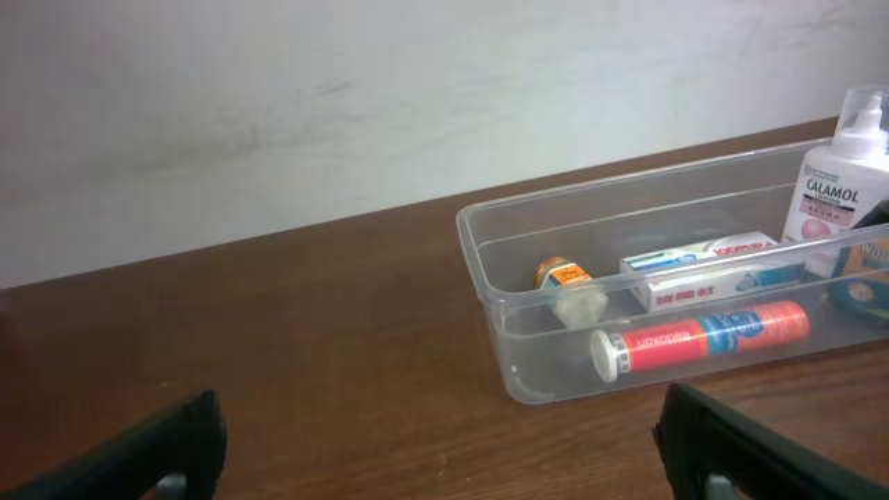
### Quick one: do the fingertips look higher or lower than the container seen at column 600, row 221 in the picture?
lower

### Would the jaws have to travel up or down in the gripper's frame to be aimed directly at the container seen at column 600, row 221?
down

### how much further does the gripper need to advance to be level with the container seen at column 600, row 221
0.271 m

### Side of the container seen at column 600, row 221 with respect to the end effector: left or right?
right

